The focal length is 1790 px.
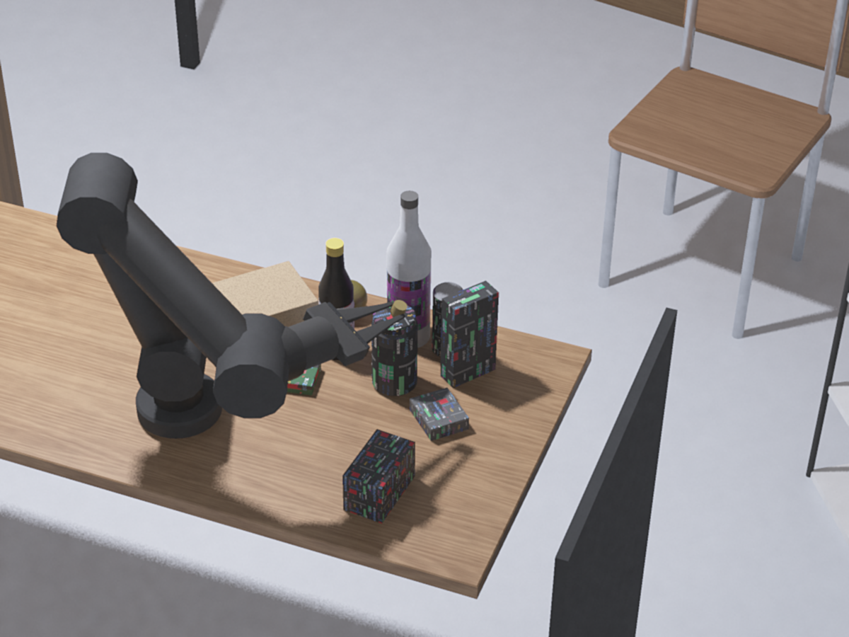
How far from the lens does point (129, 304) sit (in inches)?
110.09

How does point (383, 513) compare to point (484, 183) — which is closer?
point (383, 513)

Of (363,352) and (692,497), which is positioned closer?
(363,352)

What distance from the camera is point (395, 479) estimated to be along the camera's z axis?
2792 mm

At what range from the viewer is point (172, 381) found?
9.422 ft

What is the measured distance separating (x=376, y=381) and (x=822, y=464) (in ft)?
5.024

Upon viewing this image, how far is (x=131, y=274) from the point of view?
2.678 meters

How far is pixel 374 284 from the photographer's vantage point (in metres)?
4.652

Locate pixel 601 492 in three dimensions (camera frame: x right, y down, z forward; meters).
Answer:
(0.269, 0.265, 2.717)

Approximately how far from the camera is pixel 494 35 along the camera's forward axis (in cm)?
563.4

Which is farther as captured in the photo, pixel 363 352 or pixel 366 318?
pixel 366 318

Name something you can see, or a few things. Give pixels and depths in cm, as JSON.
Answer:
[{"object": "jar", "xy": [395, 354], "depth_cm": 296.1}, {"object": "box", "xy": [378, 475], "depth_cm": 276.8}]

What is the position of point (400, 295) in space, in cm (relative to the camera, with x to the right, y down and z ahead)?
(-4.2, -3.9, 304.9)

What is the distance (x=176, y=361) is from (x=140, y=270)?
23.2 centimetres

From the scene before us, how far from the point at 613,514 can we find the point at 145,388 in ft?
2.558

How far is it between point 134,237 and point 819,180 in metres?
2.844

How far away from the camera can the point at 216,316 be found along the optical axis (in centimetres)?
263.6

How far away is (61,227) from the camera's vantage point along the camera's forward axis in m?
2.677
